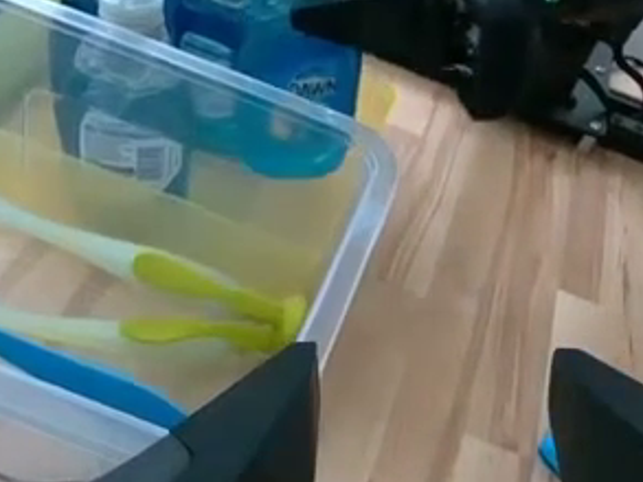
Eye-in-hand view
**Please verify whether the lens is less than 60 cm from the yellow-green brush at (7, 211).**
yes

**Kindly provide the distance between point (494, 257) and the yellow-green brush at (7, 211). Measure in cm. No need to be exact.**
32 cm

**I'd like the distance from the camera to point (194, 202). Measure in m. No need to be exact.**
0.39 m

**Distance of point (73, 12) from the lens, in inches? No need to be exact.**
14 in

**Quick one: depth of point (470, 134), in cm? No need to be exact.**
61 cm

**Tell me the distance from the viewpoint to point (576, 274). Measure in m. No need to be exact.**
0.51 m

